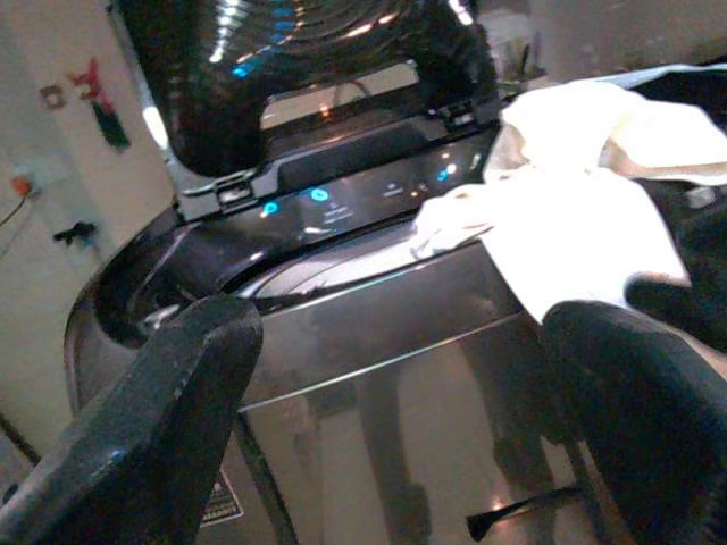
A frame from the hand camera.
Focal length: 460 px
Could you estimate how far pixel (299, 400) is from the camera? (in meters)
About 0.294 m
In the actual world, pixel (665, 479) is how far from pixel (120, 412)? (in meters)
About 0.078 m
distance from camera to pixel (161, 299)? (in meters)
About 0.397 m
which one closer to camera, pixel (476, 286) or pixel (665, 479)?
Pixel (665, 479)
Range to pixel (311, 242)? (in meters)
About 0.712 m
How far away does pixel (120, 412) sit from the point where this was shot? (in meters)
About 0.061 m
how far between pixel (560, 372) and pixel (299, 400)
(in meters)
About 0.223 m
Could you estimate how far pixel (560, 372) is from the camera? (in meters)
About 0.096 m
